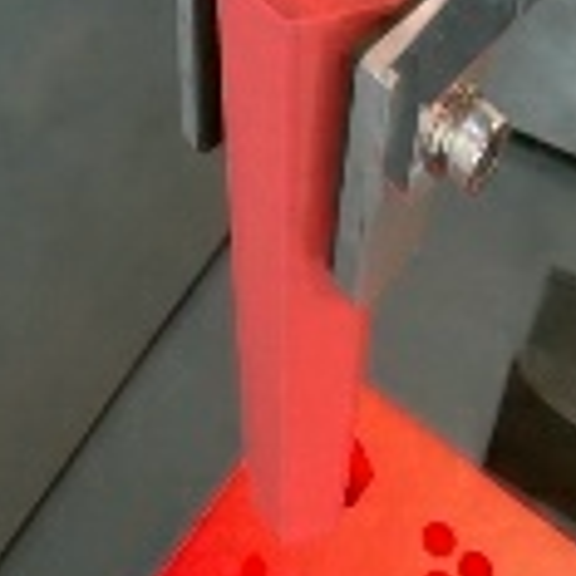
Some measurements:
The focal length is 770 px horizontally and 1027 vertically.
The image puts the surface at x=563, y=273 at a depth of 48.8 centimeters.
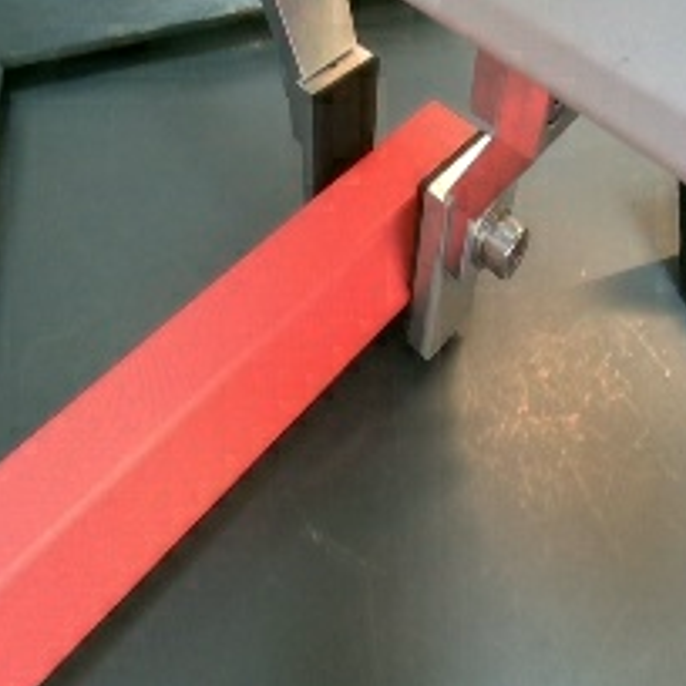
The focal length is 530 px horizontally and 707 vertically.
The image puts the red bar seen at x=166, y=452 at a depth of 10.5 centimeters.
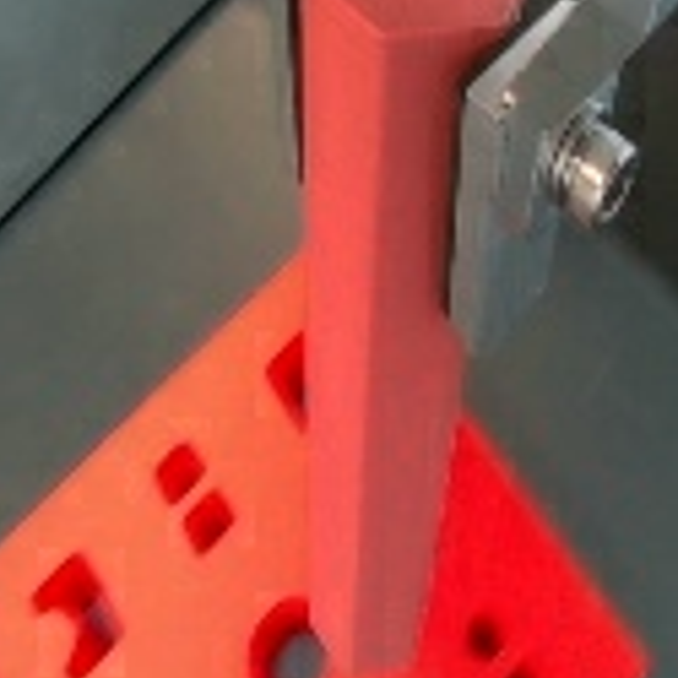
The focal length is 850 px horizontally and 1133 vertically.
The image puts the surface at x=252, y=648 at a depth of 38.6 centimeters.
